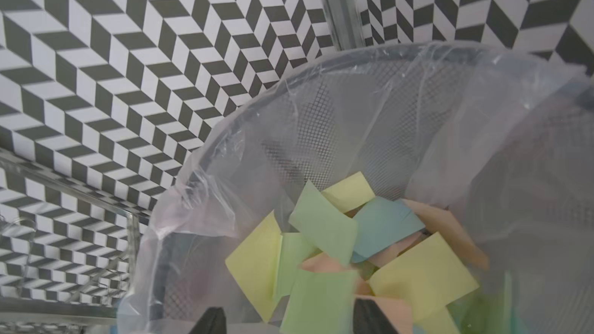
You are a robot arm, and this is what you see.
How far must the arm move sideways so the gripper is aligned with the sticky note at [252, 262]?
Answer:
left by 0.9 cm
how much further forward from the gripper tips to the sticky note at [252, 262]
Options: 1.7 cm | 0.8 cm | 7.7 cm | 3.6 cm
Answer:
7.7 cm
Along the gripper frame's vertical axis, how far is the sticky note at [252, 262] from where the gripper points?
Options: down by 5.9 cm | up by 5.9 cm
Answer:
down by 5.9 cm
